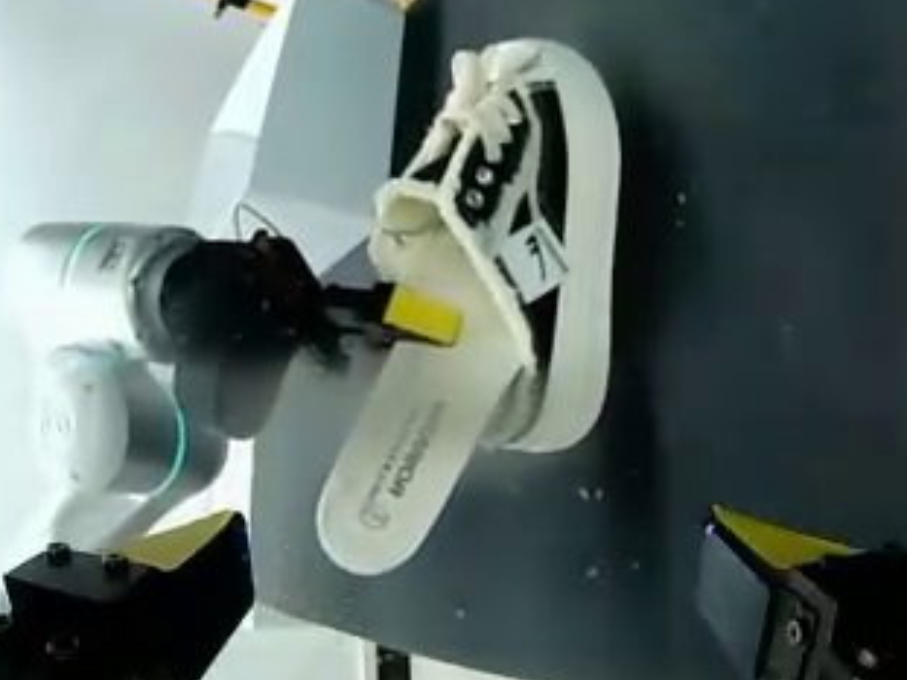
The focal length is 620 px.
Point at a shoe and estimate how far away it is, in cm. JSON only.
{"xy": [511, 176], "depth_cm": 32.2}
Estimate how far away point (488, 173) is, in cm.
31.7
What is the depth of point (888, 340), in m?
0.202
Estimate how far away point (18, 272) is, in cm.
39.9
